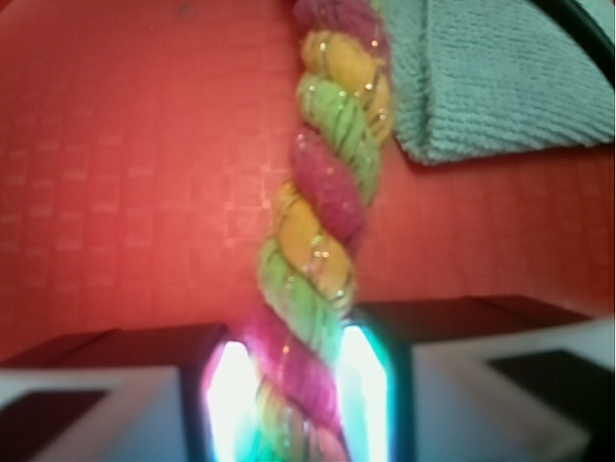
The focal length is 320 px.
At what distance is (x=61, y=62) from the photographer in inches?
2.57

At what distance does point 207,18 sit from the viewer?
2.58 inches

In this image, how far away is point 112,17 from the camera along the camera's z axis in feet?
0.218

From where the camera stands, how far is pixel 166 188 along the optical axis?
6.1cm

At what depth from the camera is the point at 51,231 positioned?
0.197 ft

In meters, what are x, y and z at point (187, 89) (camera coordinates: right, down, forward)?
(-0.021, -0.030, 0.063)

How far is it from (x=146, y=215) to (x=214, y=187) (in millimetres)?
14

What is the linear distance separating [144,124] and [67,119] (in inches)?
0.69

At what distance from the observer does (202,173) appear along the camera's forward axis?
0.200 feet

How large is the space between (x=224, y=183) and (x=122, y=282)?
0.027m

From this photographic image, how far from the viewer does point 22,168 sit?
6.2 cm

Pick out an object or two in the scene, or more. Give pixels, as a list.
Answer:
- rope (327,192)

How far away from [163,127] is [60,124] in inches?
0.91

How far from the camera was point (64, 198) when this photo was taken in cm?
6.1

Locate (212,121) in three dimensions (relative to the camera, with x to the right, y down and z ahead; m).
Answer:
(-0.016, -0.023, 0.062)
